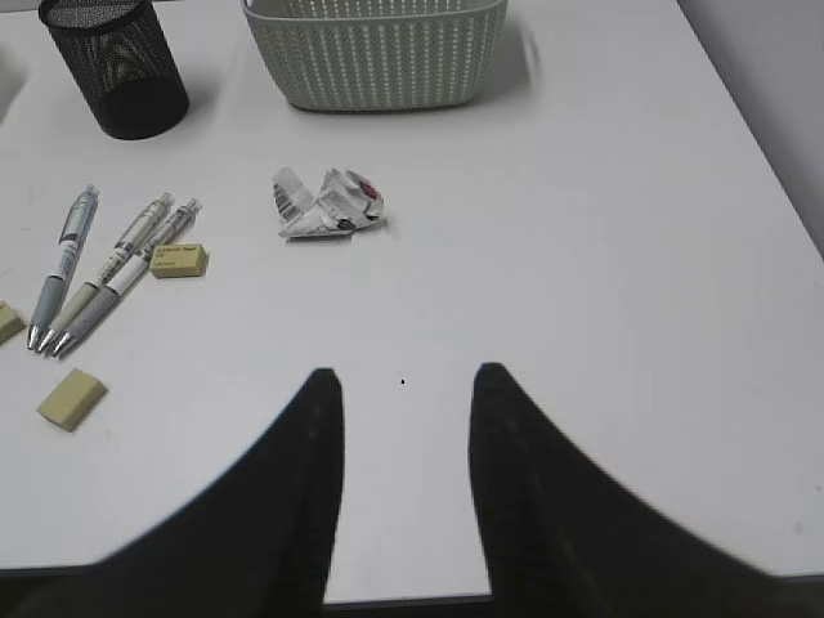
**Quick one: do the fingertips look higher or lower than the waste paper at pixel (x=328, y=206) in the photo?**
The fingertips are lower in the photo.

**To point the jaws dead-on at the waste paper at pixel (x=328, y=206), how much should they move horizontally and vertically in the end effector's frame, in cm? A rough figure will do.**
Move 5 centimeters to the left and 6 centimeters down.

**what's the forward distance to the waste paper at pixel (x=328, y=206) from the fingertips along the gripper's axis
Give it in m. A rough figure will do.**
Roughly 0.32 meters.

